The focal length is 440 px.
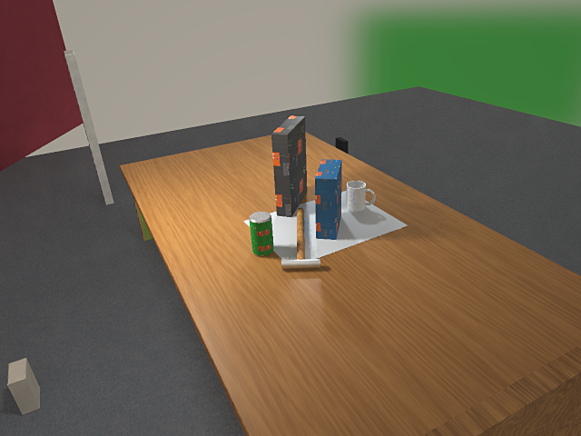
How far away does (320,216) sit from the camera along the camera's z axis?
1.352 meters

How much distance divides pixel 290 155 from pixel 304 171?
206 mm

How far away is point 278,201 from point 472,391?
2.813 ft

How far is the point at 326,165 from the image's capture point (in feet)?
4.517

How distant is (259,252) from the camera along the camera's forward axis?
4.290 feet

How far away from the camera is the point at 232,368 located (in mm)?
945

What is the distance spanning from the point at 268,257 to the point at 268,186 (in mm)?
511

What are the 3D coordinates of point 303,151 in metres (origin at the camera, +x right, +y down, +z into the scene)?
(0.048, -0.241, 1.587)

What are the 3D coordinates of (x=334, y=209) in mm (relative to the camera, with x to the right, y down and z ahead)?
(133, -26, 1331)

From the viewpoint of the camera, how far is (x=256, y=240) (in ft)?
4.232

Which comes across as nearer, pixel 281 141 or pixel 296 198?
pixel 281 141

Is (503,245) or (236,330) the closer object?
(236,330)

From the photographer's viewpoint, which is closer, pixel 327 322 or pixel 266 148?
pixel 327 322

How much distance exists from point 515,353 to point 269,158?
136.3 centimetres

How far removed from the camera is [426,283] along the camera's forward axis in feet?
3.839

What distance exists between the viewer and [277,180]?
1.471 m

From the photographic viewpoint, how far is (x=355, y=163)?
1933 millimetres
